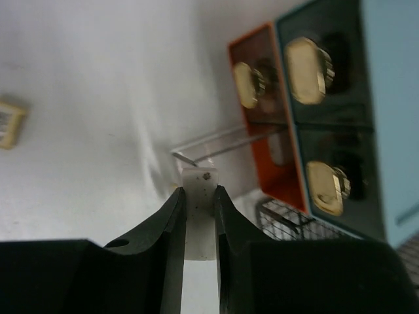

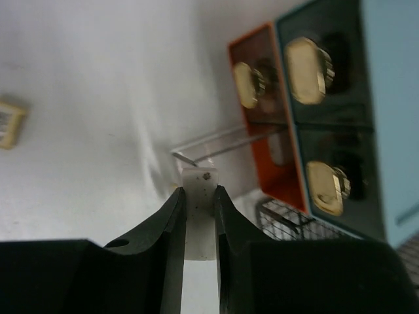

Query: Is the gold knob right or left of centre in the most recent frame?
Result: Right.
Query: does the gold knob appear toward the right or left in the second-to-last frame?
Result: Right.
